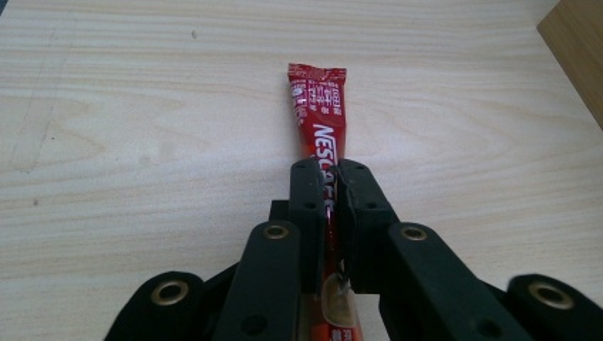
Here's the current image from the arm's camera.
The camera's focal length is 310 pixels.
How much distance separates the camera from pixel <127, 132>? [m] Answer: 0.127 m
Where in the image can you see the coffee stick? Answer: <320, 135>
